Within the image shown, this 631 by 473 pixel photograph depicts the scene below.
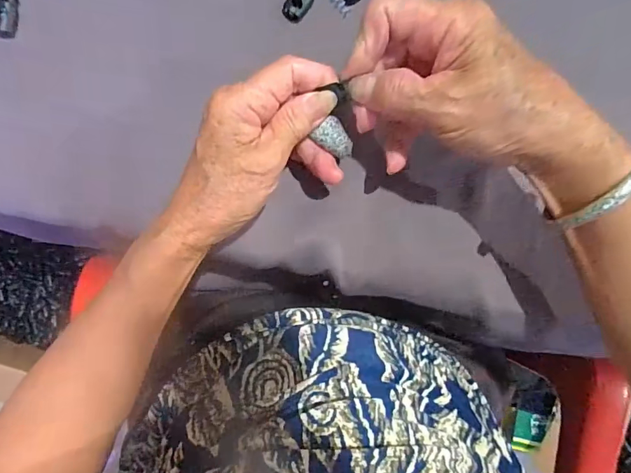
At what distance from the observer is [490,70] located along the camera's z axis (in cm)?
23.4

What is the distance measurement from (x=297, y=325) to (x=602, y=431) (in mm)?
261

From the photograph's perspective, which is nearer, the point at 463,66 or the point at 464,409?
the point at 463,66

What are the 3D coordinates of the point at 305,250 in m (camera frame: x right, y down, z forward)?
(-0.009, 0.011, 0.309)

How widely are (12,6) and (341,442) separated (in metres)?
0.359

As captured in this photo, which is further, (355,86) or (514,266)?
(514,266)

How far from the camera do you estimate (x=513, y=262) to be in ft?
1.129

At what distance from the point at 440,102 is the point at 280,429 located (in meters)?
0.200

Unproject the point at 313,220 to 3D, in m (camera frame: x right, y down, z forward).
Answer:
(-0.004, -0.010, 0.311)

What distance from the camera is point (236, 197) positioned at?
0.812 ft

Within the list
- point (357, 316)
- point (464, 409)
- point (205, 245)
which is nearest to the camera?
point (205, 245)

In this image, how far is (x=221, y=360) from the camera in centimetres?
32.3

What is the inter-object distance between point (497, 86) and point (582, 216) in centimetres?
8.3

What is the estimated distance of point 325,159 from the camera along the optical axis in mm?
281

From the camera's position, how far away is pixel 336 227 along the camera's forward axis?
315 millimetres

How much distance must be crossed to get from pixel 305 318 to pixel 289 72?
0.177 metres

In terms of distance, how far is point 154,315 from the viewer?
0.260 meters

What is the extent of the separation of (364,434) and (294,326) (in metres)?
0.106

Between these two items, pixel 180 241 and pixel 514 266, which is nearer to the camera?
pixel 180 241

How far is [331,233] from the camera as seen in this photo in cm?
31.4

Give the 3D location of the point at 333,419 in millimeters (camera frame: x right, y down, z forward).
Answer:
(10, 112, 258)

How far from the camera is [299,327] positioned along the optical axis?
0.334 meters

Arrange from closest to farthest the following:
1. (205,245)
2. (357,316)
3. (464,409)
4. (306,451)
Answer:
(306,451), (205,245), (464,409), (357,316)
